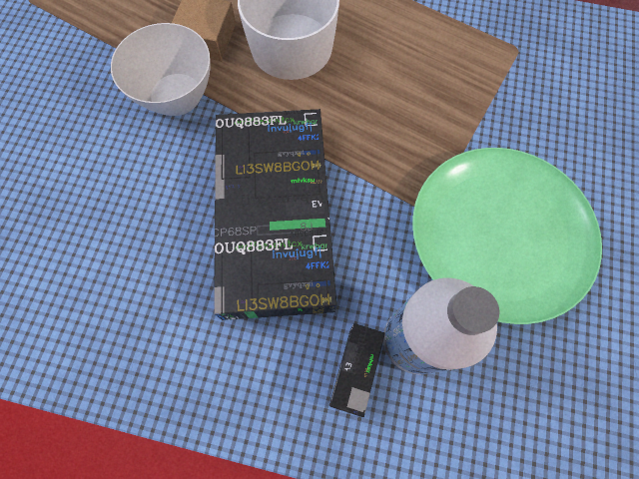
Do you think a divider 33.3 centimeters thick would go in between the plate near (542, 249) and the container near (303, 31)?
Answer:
no
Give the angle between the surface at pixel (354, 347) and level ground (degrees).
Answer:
0
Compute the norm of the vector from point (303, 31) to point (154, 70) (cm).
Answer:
19.6
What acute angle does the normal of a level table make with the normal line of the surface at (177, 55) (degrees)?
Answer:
64
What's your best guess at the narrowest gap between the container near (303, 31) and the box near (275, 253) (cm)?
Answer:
7.0
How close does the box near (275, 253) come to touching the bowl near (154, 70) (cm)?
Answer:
3.1
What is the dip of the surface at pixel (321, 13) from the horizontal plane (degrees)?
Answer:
84
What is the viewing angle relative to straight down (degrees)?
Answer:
19
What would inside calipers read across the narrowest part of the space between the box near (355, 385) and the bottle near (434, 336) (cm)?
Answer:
0.5
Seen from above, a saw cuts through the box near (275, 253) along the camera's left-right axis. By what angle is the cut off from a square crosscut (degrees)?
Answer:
5
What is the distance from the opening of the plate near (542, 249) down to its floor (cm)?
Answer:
1.6
